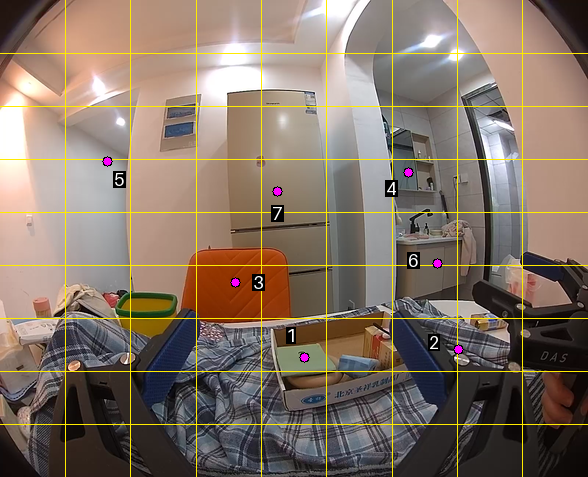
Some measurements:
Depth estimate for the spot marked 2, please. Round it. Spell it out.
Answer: Twenty-eight centimetres
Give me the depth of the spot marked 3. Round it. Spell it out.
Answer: Sixty-three centimetres
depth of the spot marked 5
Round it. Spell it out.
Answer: Two hundred twenty-eight centimetres
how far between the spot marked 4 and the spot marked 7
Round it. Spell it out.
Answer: One hundred thirty-nine centimetres
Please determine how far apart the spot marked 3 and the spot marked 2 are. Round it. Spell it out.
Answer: Fifty-eight centimetres
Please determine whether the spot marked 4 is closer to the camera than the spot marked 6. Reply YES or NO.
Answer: NO
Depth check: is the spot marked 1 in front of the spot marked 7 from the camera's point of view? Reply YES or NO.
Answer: YES
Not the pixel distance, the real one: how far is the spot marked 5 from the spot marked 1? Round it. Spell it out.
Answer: Three hundred sixty-five centimetres
